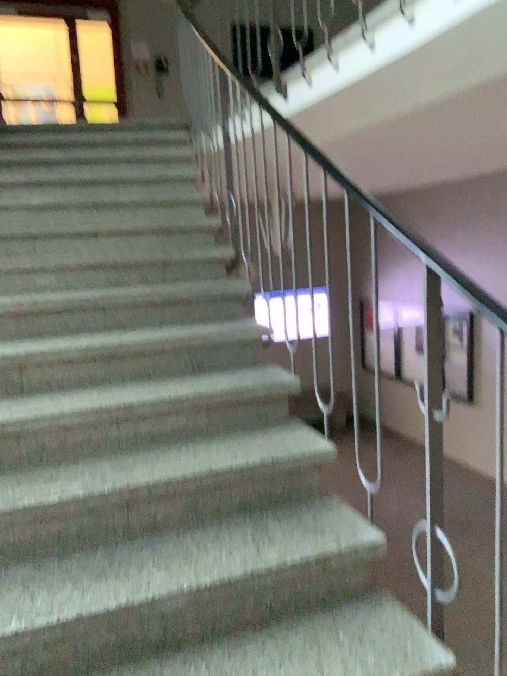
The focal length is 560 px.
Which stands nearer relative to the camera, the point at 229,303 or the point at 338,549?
the point at 338,549

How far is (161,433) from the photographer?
1913 millimetres

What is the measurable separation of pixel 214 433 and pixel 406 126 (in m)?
2.16

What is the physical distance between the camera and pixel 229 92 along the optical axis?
9.39ft

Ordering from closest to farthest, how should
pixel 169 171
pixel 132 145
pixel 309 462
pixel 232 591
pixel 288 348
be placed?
pixel 232 591, pixel 309 462, pixel 288 348, pixel 169 171, pixel 132 145

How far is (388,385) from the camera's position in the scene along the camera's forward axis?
1544mm

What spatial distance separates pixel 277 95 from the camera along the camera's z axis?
329cm

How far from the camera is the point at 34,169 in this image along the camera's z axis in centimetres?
377

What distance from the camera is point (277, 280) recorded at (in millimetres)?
2357

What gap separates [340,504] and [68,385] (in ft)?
3.48

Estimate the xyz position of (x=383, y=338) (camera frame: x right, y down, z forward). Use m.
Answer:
(0.35, 0.02, 1.52)

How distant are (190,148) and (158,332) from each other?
7.01 ft

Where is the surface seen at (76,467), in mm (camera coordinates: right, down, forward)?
(-567, 441, 1817)

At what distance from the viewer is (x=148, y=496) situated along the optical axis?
1642 millimetres

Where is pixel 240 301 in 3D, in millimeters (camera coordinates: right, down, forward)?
(-58, -142, 2707)

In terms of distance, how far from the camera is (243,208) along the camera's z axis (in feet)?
8.71

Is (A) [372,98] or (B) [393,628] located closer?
(B) [393,628]

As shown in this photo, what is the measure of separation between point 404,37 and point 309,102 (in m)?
0.81

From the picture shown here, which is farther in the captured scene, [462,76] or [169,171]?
[169,171]

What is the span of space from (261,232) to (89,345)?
872mm

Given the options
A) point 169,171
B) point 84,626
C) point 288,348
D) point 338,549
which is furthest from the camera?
point 169,171

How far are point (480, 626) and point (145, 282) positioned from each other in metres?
3.59

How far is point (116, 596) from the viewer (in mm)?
1366
